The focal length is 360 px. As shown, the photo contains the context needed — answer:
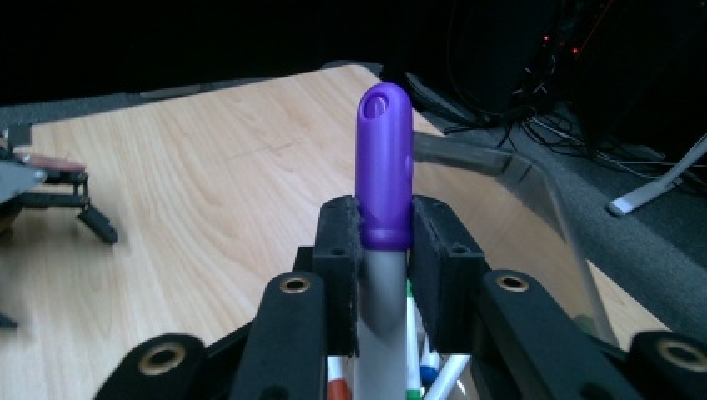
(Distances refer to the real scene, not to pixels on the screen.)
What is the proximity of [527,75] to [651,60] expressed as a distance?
0.438 meters

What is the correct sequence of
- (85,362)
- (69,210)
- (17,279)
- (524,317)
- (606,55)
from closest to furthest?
(524,317), (85,362), (17,279), (69,210), (606,55)

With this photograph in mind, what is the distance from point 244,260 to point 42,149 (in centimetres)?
28.9

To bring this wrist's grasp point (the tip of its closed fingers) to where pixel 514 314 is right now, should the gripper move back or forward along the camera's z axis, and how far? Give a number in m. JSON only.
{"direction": "back", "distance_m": 0.049}

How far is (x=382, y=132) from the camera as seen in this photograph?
0.115 metres

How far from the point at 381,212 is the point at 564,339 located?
61 mm

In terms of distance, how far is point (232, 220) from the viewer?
0.394 metres

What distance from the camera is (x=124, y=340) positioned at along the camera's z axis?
29.7 centimetres

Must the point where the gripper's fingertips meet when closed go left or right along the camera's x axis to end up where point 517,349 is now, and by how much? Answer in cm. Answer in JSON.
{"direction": "right", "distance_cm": 1.7}

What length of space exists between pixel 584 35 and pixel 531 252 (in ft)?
5.975

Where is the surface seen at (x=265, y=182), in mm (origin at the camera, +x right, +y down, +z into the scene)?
(-105, -21, 438)

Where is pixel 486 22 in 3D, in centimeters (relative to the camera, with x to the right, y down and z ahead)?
(52.9, -70.6, 143.3)

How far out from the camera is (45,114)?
1.081 m

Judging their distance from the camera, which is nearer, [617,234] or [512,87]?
[617,234]

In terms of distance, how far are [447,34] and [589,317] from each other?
1.500m

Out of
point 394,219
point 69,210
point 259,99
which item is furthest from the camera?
point 259,99

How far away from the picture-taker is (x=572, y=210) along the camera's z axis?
1.444 metres

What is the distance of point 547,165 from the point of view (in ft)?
5.325

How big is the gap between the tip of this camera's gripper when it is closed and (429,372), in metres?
0.238

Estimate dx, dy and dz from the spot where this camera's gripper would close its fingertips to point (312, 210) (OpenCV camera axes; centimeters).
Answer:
(-5.5, 0.6, 30.8)

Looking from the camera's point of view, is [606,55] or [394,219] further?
[606,55]

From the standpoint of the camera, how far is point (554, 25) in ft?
5.158

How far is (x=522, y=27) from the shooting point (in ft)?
4.605

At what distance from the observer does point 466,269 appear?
7.7cm

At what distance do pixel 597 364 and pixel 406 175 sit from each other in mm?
73

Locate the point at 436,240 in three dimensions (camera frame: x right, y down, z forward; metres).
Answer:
(0.019, 0.009, 0.084)

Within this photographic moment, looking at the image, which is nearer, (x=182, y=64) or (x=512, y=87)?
(x=182, y=64)
